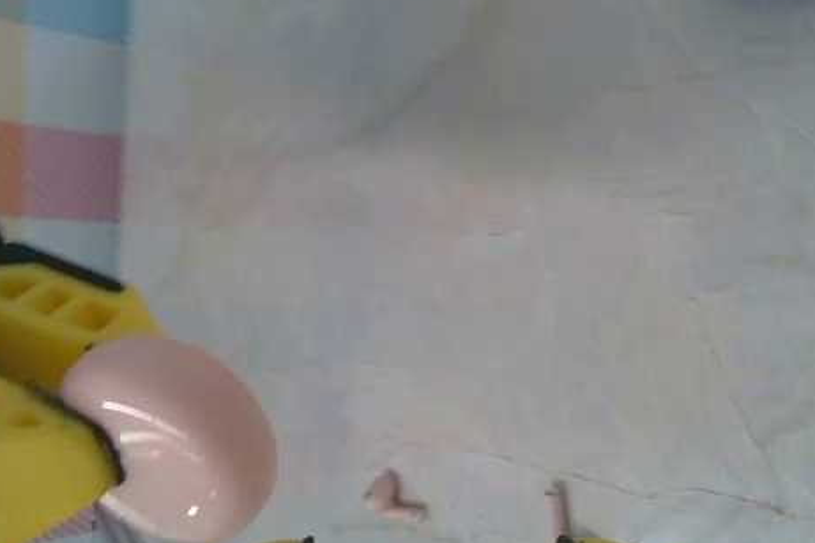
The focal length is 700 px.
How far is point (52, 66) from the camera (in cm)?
64.3
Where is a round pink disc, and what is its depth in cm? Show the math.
Position in the image: (186, 425)
Edges: (136, 336), (215, 541)
Size in pixels = √((215 - 136)² + (541 - 336)²) = 220 px
Real size ≈ 4.4 cm
Distance = focal length · real size / size in pixels = 700 · 4.4 / 220 = 14.0 cm
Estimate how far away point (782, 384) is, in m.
0.17
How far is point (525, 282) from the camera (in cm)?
24.0
